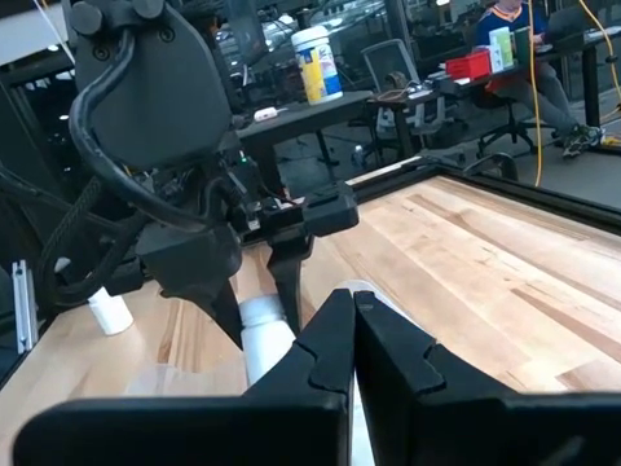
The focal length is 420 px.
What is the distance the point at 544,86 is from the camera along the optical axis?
2882 millimetres

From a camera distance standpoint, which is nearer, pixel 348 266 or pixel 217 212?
pixel 217 212

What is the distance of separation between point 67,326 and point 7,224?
193mm

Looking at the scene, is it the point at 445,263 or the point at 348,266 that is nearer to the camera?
the point at 445,263

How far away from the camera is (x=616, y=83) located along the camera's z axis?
11.584ft

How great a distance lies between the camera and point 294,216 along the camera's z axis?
26.9cm

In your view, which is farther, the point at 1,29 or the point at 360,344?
the point at 1,29

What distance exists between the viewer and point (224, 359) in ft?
1.46

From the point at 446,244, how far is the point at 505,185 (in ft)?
0.59

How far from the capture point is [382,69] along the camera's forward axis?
3.41 m

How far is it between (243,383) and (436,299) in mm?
205

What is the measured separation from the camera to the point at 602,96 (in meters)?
3.67

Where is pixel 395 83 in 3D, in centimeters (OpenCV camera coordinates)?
(63.4, -111.6, 311.7)

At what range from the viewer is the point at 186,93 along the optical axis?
191 mm

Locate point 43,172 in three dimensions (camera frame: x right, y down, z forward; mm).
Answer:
(-1743, -392, 2734)

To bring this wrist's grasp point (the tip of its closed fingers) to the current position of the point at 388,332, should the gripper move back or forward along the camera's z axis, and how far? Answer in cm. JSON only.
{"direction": "back", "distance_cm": 3.0}

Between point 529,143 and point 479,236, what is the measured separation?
3224 millimetres

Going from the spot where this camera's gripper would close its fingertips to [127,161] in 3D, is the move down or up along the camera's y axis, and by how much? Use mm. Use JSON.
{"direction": "up", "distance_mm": 52}

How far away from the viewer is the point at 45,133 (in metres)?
3.27

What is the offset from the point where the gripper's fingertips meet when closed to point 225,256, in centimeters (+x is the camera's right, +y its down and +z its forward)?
(-6.1, -0.5, 13.6)

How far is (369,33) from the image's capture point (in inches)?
137.96

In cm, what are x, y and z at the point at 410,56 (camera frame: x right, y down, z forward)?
(79.9, -140.6, 331.7)

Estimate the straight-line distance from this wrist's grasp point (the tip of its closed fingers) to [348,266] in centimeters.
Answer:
44.9

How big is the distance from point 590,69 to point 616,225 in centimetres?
318.5

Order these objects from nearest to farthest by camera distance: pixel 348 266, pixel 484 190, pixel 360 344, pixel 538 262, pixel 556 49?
pixel 360 344 < pixel 538 262 < pixel 348 266 < pixel 484 190 < pixel 556 49

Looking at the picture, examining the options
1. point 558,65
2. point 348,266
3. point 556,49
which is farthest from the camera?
point 558,65

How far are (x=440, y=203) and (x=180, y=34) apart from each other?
54.5cm
